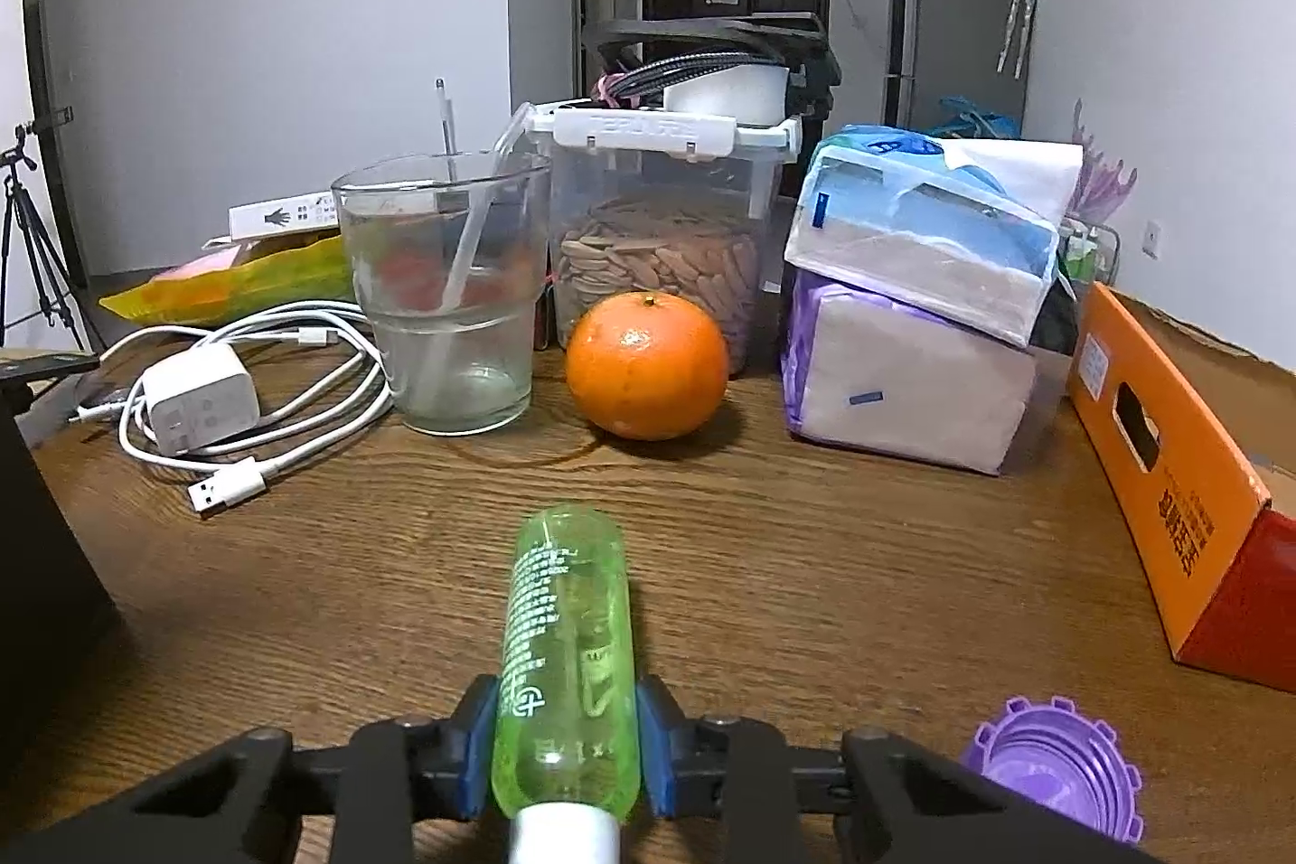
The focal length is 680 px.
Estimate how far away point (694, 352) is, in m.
0.243
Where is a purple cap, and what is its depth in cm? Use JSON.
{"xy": [1062, 760], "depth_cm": 13.1}
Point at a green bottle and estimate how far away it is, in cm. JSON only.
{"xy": [565, 744], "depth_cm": 12.3}
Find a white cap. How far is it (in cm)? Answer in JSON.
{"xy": [555, 838], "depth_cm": 10.9}
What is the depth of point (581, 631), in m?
0.145
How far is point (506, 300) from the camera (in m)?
0.253
